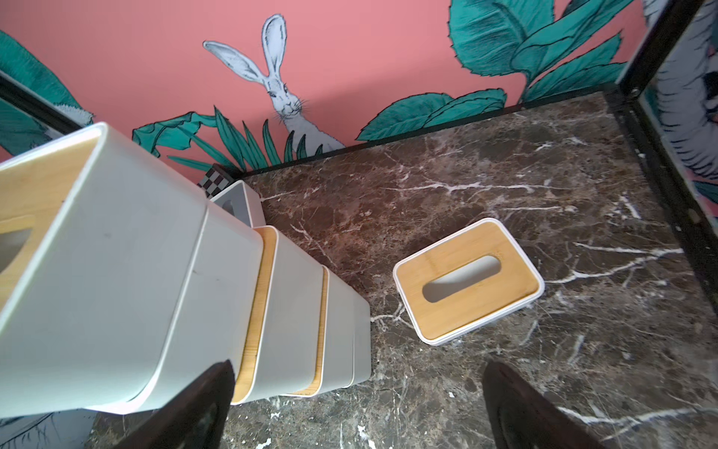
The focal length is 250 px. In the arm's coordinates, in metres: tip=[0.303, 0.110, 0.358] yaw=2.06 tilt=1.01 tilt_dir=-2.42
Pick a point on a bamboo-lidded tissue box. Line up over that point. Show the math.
Bamboo-lidded tissue box: at (469, 279)
Where the gripper would land: (434, 379)
Offset right in the image ~ 0.071 m
Offset up in the image ~ 0.121 m
Image right, in the arm's axes = (cos(yaw), sin(yaw)) = (cos(2.06), sin(2.06)) = (-0.470, 0.883)
Image up, in the arm's axes = (-sin(yaw), cos(yaw)) = (-0.883, -0.470)
Move = offset right * image right + offset up * image up = 0.071 * (-0.470, 0.883) + 0.121 * (-0.883, -0.470) = (-0.140, 0.006) m
Goal = tip + move = (0.303, 0.110) + (-0.140, 0.006) = (0.163, 0.116) m
Length of the move = sqrt((-0.140)**2 + 0.006**2) = 0.140 m
Lined up before the move (within 0.02 m)? 0.140 >= 0.02, so no
